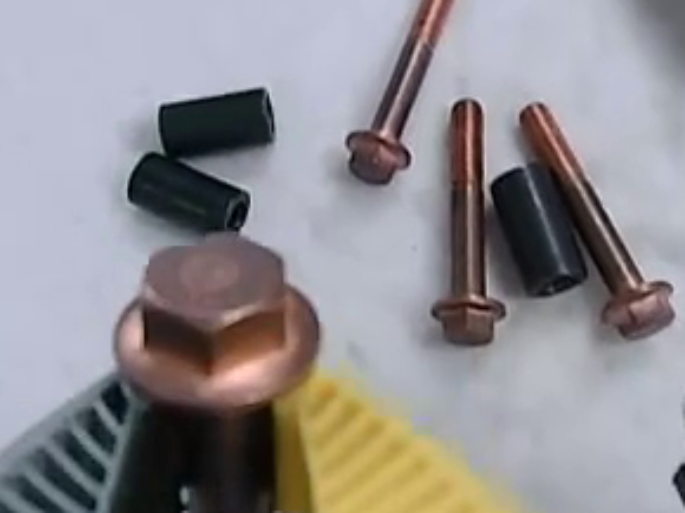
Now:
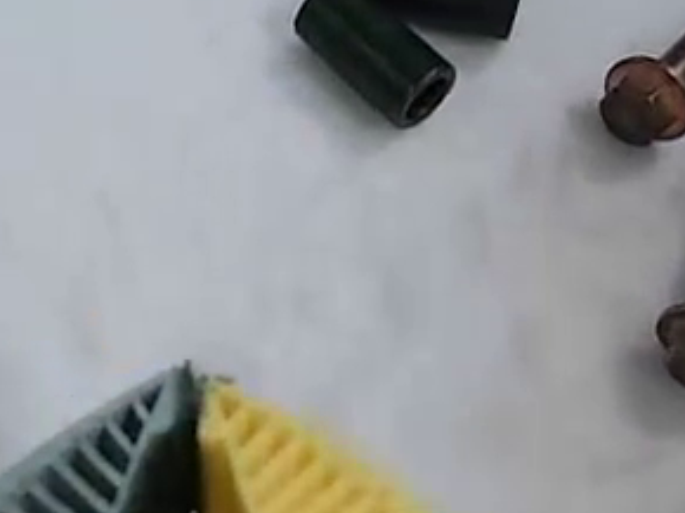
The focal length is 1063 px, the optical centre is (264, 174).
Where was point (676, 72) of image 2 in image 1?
[386, 129]
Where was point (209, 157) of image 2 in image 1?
[109, 315]
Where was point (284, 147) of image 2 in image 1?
hidden
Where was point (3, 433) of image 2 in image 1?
out of view
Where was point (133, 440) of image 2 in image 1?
on the gripper
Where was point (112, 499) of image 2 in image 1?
on the gripper
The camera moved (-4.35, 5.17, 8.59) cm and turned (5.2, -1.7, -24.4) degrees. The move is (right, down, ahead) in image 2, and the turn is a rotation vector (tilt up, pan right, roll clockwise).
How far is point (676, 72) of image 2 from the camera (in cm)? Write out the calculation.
In image 1: (386, 129)
Lens distortion: small
Corrected for the turn = (386, 129) rotated by (-5.2, 1.7, 24.4) degrees = (405, 284)
Disparity in x = 405 - 676 = -271 px
Pixels from centre = 405 - 264 = 141 px
Depth = (focal length * move right - pixels from centre * move ahead) / disparity = (1063 * (-4.35) - 141 * 8.59) / (-271) = (-4624.05 - 1211.19) / (-271) = -5835.24 / (-271) = 21.5 cm
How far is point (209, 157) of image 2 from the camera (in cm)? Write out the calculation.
In image 1: (109, 315)
Lens distortion: small
Corrected for the turn = (109, 315) rotated by (-5.2, 1.7, 24.4) degrees = (73, 340)
Disparity in y = 340 - 157 = 183 px
Pixels from centre = 340 - 174 = 166 px
Depth = (focal length * move down - pixels from centre * move ahead) / disparity = (1063 * 5.17 - 166 * 8.59) / 183 = (5495.71 - 1425.94) / 183 = 4069.77 / 183 = 22.2 cm
